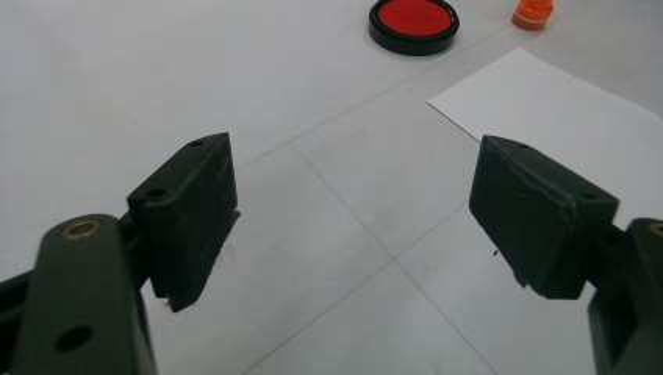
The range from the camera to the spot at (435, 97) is 228mm.
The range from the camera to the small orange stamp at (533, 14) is 265mm.
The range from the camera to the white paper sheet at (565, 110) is 223mm.
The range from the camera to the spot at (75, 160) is 195mm.
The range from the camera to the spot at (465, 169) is 195mm.
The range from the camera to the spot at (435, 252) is 166mm.
